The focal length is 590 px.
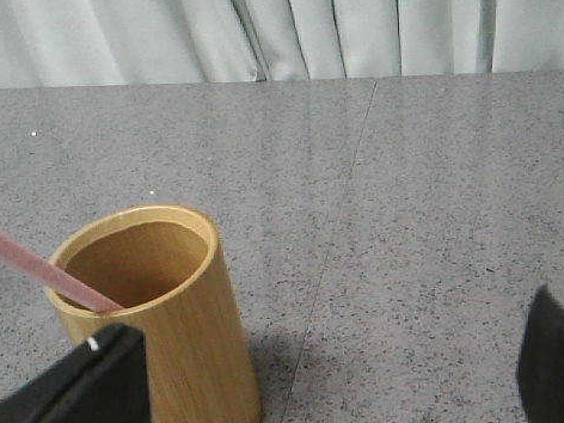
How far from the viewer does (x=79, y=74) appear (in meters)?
0.850

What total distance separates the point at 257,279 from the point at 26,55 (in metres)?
0.588

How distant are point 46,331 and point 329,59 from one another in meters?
0.466

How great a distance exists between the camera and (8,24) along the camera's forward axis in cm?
82.9

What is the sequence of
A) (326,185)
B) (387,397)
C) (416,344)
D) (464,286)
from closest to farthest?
(387,397) → (416,344) → (464,286) → (326,185)

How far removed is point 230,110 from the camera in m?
0.715

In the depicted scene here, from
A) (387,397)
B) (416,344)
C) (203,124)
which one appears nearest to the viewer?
(387,397)

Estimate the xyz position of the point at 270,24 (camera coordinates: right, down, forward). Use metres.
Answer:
(-0.014, -0.230, 0.725)

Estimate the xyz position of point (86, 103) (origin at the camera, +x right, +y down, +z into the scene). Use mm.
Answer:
(-258, -144, 799)

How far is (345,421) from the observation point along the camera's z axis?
1.118 feet

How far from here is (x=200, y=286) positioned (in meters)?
0.273

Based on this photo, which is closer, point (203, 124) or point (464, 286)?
point (464, 286)

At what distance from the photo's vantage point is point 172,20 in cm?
76.6

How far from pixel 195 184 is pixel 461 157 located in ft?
0.853

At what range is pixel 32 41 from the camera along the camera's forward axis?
0.837 metres

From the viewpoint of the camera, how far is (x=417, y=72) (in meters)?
0.719

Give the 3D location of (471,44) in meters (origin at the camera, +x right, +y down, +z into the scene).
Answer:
(0.224, -0.197, 0.683)

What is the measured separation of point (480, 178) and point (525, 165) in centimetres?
4.5

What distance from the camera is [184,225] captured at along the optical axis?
12.42 inches

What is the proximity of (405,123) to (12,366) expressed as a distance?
42.6cm

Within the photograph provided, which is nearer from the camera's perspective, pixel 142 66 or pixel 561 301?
pixel 561 301

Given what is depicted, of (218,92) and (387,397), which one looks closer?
(387,397)

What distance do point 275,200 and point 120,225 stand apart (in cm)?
24.0
